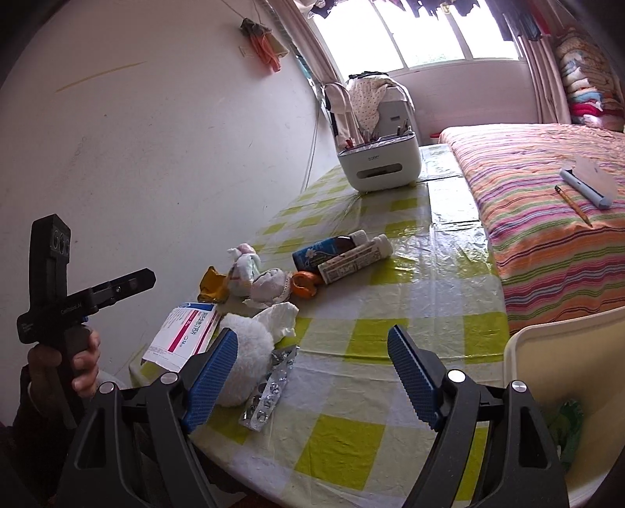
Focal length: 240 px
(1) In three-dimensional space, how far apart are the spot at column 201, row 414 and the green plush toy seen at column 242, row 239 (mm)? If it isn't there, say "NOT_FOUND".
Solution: NOT_FOUND
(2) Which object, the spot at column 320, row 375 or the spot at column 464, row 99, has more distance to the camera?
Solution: The spot at column 464, row 99.
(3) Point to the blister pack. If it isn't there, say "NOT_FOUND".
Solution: column 270, row 395
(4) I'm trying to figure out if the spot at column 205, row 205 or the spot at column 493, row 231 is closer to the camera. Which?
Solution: The spot at column 493, row 231.
